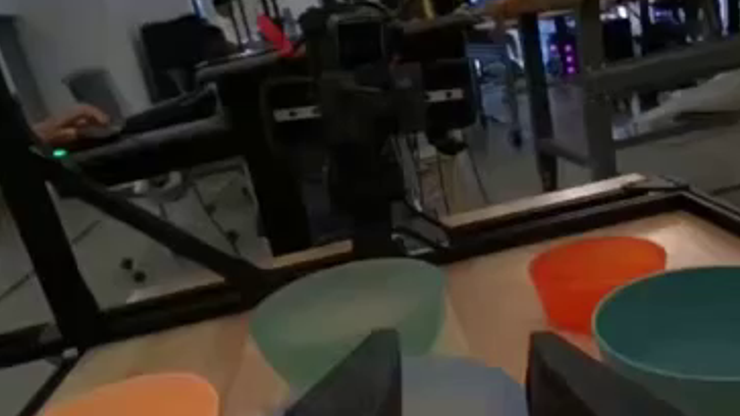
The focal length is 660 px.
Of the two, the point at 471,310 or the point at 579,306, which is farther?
the point at 471,310

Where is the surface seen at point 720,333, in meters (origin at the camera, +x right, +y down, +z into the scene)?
(0.243, 0.087, 0.446)

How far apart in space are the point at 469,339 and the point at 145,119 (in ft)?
2.704

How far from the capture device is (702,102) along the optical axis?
2689 mm

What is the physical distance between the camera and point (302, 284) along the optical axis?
63.3 centimetres

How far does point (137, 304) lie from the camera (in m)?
0.830

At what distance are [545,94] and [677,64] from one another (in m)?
0.729

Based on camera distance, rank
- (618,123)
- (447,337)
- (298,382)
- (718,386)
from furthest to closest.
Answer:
(618,123), (447,337), (298,382), (718,386)

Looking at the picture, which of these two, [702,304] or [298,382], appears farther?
[298,382]

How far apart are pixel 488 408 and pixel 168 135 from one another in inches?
32.79

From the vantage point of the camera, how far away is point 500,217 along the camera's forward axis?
834 mm

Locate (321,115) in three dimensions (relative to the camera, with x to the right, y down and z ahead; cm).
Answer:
(-4.1, -7.8, 57.3)

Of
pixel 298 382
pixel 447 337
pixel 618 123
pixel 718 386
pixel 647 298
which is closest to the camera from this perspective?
pixel 718 386

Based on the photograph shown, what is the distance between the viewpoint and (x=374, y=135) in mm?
586

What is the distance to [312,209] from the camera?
44.77 inches

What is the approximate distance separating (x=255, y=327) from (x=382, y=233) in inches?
9.33

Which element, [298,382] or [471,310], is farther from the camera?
[471,310]

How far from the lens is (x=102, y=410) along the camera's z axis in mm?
492

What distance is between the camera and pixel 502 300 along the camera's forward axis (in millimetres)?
648

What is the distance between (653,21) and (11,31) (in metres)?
4.246

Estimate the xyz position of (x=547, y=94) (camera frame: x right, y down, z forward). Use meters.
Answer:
(0.812, -0.513, 3.039)

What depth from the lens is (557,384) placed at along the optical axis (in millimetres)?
83

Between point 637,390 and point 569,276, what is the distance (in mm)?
554
